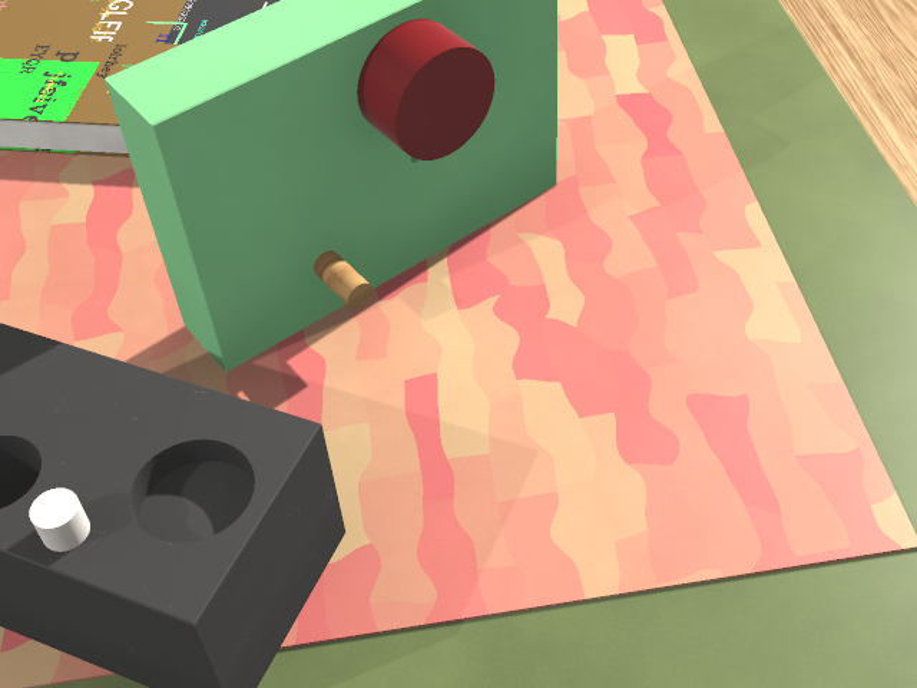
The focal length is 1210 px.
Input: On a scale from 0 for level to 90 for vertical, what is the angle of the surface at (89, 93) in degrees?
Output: 0
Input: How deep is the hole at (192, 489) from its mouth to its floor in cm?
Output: 1.1
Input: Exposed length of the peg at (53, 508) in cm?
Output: 1.1
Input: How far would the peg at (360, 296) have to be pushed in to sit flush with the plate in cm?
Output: 2.2
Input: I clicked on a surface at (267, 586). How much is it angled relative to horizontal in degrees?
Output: 90
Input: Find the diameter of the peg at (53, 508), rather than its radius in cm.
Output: 1.3
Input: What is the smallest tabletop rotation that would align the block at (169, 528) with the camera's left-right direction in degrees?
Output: 23
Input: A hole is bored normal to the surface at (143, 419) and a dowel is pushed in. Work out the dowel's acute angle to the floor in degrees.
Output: 90
